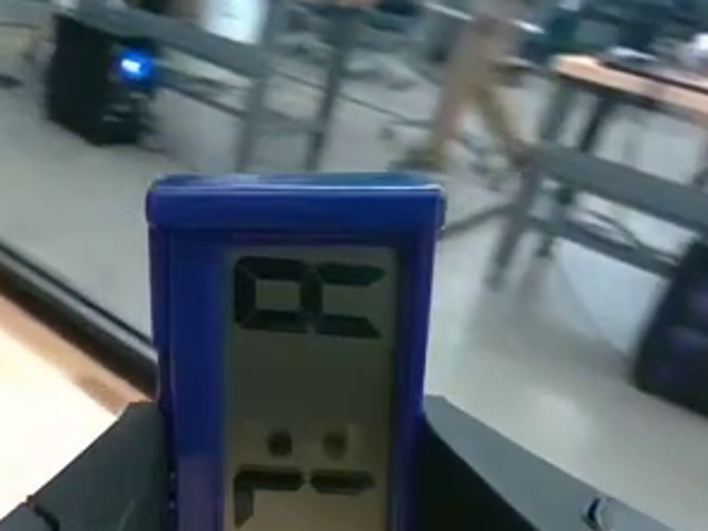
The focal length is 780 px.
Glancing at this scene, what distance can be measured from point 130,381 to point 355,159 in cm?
351.0

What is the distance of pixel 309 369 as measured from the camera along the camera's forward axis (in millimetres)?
95

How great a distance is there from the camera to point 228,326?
0.09 meters

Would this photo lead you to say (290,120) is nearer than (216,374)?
No

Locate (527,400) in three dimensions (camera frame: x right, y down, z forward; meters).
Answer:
(0.464, 0.372, 2.208)

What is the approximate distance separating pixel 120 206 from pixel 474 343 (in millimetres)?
1287

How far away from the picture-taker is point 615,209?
3.14 meters

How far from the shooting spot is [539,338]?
261.0cm

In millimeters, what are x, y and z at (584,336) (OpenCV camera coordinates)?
(752, 238, 2724)

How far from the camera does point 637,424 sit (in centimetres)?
227.5

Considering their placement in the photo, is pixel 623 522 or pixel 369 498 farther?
pixel 369 498

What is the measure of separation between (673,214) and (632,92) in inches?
16.10

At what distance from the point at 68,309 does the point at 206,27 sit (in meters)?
3.41

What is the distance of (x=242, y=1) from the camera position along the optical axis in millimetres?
3521

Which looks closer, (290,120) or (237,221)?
(237,221)

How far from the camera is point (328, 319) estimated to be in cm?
9.5

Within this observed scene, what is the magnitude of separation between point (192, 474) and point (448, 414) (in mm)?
33

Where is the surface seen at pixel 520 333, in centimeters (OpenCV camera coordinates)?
(52.2, 22.3, 261.1)

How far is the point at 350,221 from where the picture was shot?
0.304ft

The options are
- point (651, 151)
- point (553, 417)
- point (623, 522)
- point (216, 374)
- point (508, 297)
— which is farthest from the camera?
point (651, 151)

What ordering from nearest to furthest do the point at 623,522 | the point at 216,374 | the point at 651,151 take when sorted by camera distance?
the point at 623,522
the point at 216,374
the point at 651,151

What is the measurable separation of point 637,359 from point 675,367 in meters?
0.10

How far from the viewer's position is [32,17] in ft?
15.20
